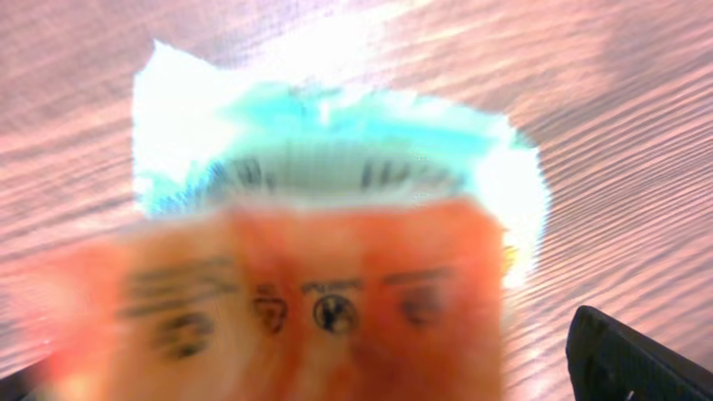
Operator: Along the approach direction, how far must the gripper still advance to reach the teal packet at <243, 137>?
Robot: The teal packet at <243, 137>: 8.6 cm.
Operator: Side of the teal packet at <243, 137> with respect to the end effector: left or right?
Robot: Going by the photo, left.
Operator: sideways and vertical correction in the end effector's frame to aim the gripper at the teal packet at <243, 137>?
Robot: You'd move 5.0 cm left and 2.7 cm up.
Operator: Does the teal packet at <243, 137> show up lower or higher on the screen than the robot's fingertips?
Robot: In the photo, the teal packet at <243, 137> appears higher than the robot's fingertips.
